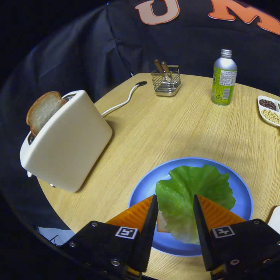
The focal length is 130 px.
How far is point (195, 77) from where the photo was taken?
0.472m

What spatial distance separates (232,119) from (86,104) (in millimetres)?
357

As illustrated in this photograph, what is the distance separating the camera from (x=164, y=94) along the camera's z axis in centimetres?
40.9

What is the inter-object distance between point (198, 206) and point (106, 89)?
1031 mm

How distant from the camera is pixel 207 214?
0.259ft

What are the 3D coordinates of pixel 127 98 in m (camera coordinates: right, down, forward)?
(-0.061, -0.196, 0.505)

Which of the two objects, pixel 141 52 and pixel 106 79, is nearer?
pixel 141 52

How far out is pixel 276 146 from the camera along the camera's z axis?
0.170 meters

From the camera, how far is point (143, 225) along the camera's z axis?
3.06 inches

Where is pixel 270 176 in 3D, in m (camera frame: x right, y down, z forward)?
(0.251, 0.085, 0.143)

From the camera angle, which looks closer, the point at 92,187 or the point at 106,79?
the point at 92,187

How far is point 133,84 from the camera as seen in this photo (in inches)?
23.26

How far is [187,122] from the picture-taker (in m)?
0.312

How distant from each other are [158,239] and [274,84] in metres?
0.737

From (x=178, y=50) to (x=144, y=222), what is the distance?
0.805 m

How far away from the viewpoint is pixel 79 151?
263 mm

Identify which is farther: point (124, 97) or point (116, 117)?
point (124, 97)

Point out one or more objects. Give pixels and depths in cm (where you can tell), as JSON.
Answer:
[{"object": "white divided dish", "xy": [279, 115], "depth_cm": 19.2}, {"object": "white cord", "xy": [123, 103]}, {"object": "small wire basket", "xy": [165, 83]}, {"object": "silver cap", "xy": [226, 53]}, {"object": "cream toaster", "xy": [70, 143], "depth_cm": 23.6}, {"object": "broad green lettuce leaf", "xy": [192, 186], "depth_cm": 17.9}]
